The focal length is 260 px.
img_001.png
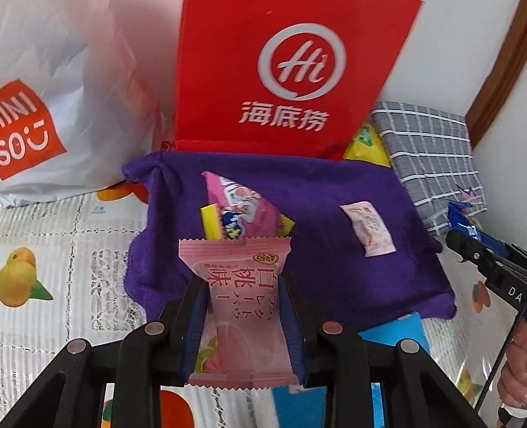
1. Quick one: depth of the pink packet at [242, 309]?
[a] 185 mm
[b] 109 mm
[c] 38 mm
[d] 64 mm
b
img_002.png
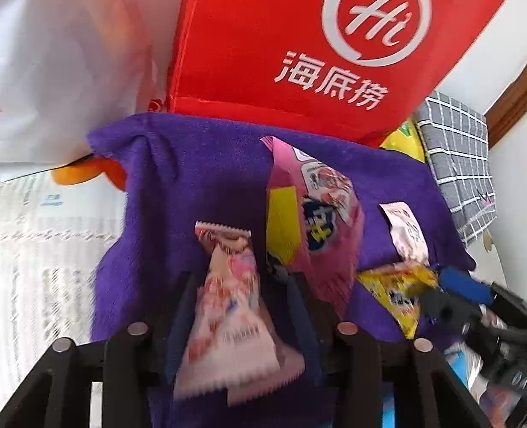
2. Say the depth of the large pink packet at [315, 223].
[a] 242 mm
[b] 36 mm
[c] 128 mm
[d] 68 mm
c
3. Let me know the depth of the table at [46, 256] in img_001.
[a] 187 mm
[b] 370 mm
a
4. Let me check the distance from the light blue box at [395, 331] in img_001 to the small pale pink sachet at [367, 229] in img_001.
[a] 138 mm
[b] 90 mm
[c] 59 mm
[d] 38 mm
a
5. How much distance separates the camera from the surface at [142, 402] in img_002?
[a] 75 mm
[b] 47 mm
b
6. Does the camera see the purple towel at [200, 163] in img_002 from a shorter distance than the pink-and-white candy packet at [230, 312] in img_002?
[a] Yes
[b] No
b
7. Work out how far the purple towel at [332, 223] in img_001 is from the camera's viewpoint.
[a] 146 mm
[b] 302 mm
b
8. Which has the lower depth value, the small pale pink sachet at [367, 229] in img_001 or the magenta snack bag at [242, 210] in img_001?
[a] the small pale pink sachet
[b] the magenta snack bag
b
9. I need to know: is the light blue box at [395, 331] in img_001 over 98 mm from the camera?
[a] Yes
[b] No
a
